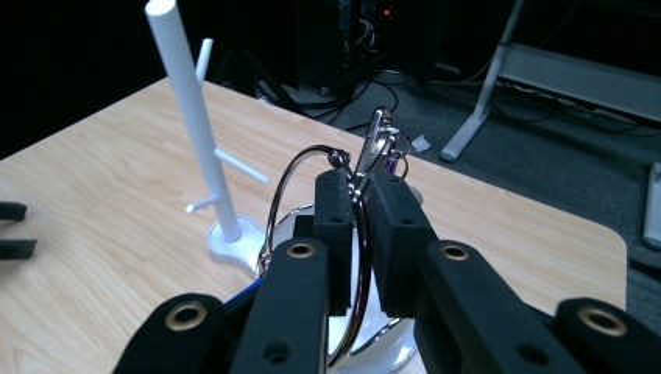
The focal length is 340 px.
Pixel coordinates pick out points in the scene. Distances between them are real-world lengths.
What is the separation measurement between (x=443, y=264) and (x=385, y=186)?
33 millimetres

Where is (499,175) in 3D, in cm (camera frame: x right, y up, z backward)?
(68.1, 4.6, -135.5)

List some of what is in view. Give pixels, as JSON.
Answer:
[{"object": "key ring", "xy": [365, 257]}]

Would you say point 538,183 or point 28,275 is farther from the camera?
point 538,183

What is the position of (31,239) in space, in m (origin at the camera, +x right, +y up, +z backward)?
(-0.366, -0.065, -0.413)

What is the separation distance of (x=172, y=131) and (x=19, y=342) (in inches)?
13.25

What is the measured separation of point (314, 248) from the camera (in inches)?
2.90

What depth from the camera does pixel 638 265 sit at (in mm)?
1068

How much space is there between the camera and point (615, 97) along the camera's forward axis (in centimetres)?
124.8

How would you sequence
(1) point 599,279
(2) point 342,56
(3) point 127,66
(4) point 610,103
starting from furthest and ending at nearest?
(2) point 342,56 > (4) point 610,103 > (3) point 127,66 > (1) point 599,279

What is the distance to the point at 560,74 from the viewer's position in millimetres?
1304

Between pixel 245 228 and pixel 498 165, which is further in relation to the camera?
pixel 498 165

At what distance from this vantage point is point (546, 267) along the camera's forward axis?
1.202 ft

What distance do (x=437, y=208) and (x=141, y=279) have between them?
1.164ft

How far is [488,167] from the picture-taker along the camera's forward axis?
1389mm

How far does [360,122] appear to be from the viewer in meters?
1.64

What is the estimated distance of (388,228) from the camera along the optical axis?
0.08 metres

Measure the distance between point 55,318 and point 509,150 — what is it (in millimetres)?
1559
